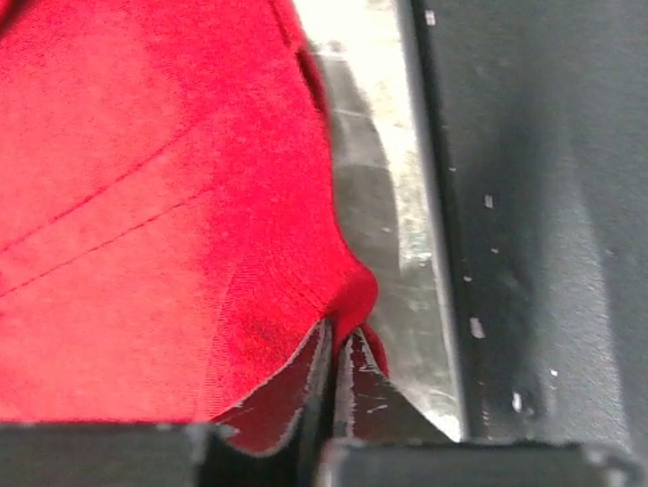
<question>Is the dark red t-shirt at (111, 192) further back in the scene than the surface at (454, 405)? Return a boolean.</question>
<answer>true</answer>
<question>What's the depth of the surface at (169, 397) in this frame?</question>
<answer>The surface at (169, 397) sits about 18.3 centimetres away.</answer>
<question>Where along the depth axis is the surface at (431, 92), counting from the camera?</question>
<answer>Close to 13.1 centimetres.</answer>
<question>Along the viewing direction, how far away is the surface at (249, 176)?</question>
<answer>Roughly 15.4 centimetres from the viewpoint.</answer>
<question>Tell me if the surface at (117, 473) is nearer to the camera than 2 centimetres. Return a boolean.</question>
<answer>false</answer>
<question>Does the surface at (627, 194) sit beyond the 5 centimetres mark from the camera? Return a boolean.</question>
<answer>true</answer>
